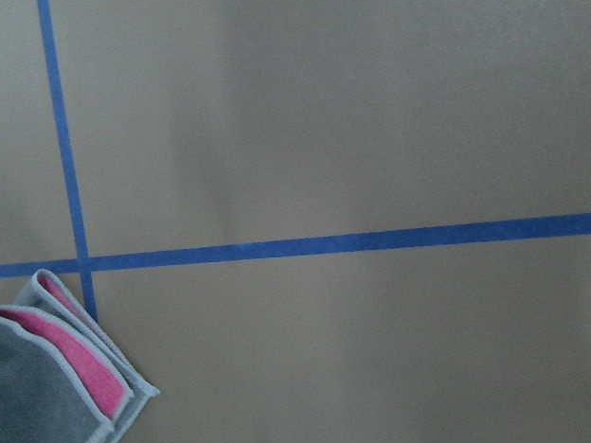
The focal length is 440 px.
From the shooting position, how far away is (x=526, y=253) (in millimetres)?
216

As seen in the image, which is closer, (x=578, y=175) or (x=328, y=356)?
(x=578, y=175)

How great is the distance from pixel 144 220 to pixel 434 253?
0.605 feet

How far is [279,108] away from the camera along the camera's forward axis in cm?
25.3

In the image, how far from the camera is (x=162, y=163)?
0.925 feet

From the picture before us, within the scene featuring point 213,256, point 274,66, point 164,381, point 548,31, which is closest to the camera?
point 548,31

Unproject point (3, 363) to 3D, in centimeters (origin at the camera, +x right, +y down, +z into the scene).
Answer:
(-21.0, 10.2, 31.3)

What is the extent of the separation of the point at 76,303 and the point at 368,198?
22.2 cm

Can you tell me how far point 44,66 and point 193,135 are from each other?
13.1cm

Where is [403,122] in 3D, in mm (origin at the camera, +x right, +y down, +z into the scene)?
(57, -52, 230)

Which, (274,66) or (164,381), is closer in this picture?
(274,66)

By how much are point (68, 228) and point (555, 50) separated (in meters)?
0.316

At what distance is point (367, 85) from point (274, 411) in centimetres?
20.1

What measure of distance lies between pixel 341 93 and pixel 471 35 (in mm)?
70

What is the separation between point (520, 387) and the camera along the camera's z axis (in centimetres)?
22.3

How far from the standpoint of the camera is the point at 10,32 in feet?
1.033

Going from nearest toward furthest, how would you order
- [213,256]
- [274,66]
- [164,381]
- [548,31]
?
[548,31], [274,66], [213,256], [164,381]

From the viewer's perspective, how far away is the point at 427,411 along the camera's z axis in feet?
0.788

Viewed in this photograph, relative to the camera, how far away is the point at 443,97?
22.3cm

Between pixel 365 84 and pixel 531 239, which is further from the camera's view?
pixel 365 84

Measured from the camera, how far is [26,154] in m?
0.320

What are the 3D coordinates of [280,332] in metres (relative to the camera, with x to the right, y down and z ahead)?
(-0.009, 0.067, 0.265)

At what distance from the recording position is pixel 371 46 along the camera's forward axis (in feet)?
0.763
